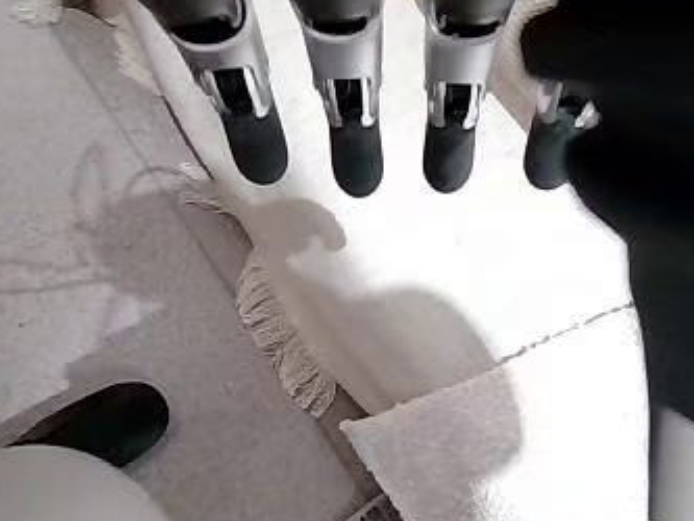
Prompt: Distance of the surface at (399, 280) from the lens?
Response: 20.1 inches

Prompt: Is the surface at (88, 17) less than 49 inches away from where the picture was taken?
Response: yes

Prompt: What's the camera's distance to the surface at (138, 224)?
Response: 25.5 inches

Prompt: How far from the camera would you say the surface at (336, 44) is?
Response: 6.5 inches

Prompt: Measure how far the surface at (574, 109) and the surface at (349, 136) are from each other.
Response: 2.6 inches

